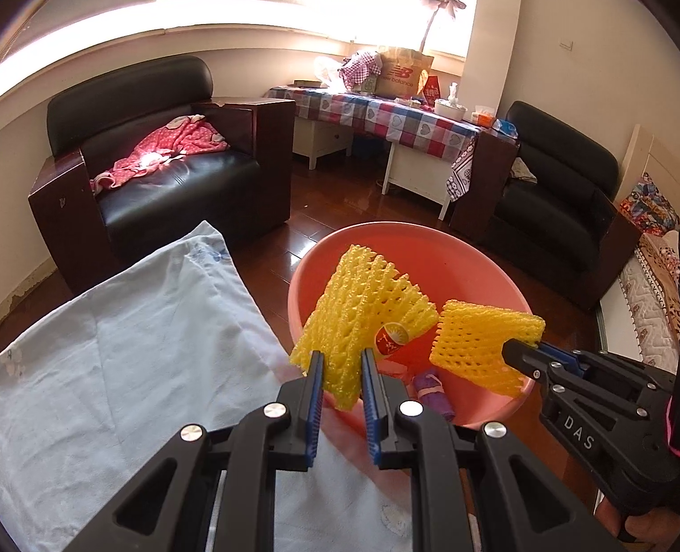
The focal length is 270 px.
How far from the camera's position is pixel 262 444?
0.060m

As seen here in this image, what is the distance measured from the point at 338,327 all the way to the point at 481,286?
8.85 inches

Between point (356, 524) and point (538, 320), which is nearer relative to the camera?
point (356, 524)

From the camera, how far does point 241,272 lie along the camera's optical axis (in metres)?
0.953

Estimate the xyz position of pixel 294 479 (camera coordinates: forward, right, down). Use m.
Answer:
(0.138, -0.030, 0.129)

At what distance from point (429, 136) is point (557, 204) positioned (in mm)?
709

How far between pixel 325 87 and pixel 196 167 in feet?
3.902

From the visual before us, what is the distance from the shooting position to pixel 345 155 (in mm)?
1979

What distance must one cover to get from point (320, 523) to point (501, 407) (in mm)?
157

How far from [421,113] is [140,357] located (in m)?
1.373

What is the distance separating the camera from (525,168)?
1.129 m

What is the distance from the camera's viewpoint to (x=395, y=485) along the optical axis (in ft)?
0.448

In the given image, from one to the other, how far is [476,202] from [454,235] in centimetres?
21.7

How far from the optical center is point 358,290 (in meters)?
0.136

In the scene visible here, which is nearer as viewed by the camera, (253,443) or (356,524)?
(253,443)

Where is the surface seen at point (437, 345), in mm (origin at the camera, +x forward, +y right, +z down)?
(197, 75, 53)

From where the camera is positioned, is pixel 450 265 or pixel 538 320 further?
pixel 450 265

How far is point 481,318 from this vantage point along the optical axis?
17.4 cm

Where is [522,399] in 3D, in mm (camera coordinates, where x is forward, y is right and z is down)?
(153, 134, 89)

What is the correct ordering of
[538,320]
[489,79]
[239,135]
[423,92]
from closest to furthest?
1. [538,320]
2. [239,135]
3. [489,79]
4. [423,92]

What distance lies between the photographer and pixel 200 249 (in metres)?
0.272

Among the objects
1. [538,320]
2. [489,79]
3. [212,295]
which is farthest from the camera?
[489,79]

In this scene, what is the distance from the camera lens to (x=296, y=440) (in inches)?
2.60
